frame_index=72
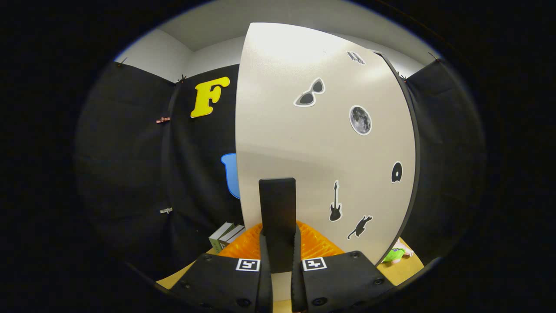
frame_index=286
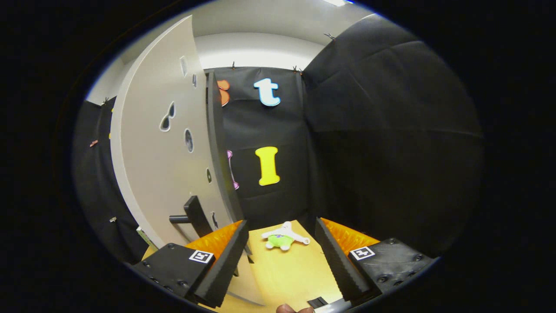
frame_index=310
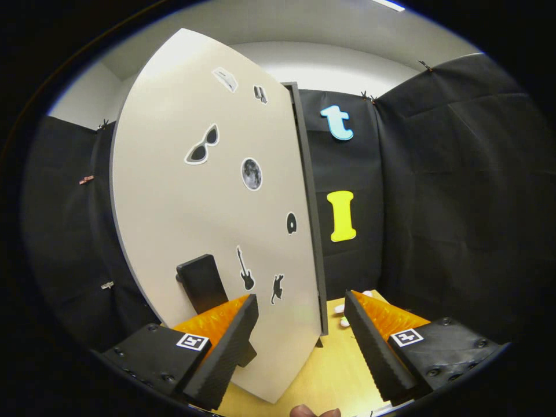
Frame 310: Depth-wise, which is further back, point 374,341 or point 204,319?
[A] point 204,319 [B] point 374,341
A

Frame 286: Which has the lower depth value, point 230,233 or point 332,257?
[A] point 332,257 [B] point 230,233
A

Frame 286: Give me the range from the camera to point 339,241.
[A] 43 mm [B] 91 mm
B

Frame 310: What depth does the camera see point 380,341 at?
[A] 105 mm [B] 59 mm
B

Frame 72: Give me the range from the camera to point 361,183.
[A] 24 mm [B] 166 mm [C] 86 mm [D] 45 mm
B

